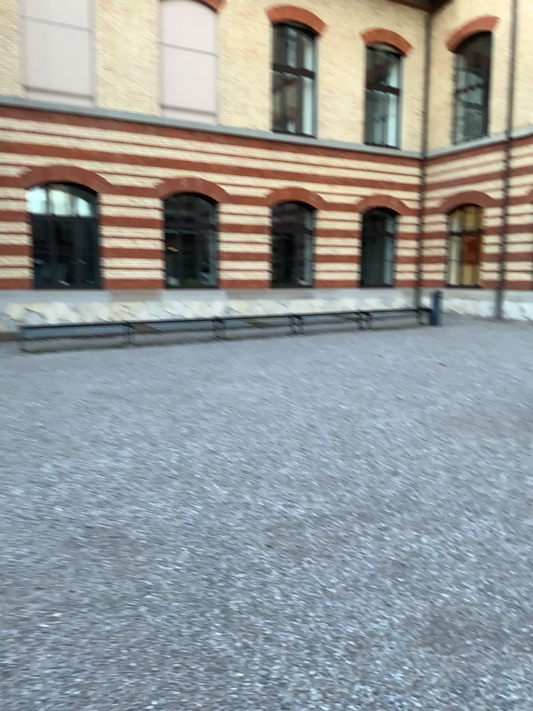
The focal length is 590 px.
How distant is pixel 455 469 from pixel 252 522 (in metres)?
1.79

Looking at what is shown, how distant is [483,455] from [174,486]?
2512mm

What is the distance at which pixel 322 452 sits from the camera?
4.92 metres

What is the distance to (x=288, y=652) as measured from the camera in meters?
2.40

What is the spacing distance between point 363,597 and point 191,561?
0.92 metres

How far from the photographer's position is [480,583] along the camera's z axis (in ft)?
9.57

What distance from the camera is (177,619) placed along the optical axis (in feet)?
8.53

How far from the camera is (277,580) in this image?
2924 mm

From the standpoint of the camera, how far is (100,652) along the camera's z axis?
2.38 meters

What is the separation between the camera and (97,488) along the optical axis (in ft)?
13.5

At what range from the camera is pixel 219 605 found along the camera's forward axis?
2703 mm

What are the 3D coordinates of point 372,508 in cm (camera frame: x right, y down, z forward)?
(69, 104, 381)

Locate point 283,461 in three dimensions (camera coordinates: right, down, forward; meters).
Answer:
(0.14, 0.91, 4.73)

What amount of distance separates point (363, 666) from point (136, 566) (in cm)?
130

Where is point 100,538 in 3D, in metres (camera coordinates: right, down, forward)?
(-0.95, 1.10, 3.37)

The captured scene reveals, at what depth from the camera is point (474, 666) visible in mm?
2318
